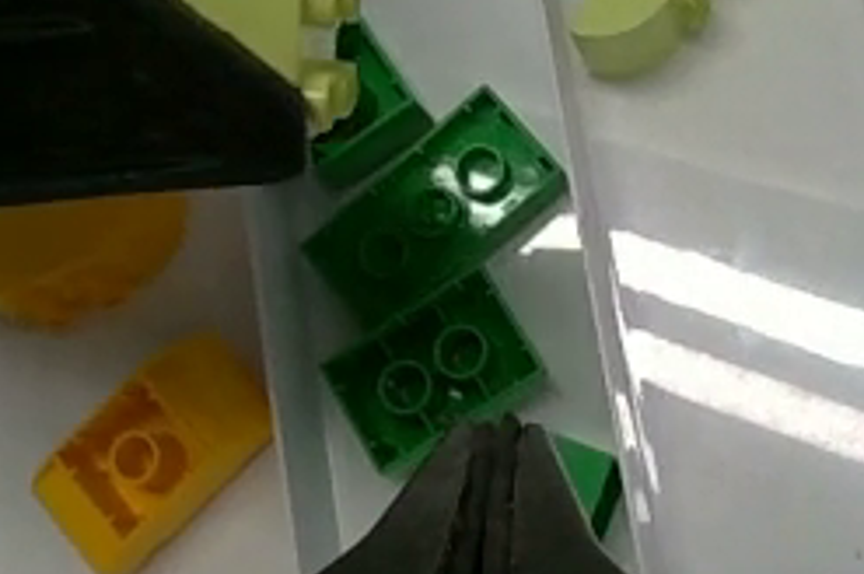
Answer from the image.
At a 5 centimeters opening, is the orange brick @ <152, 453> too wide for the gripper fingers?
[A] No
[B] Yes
[A]

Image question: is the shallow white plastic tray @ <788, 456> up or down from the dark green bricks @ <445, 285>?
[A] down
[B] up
[A]

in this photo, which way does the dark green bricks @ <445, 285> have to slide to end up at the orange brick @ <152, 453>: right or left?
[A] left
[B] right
[A]

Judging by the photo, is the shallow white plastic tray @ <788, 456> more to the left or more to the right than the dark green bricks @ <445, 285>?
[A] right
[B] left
[A]

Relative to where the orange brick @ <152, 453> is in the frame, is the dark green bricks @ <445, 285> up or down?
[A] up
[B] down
[A]

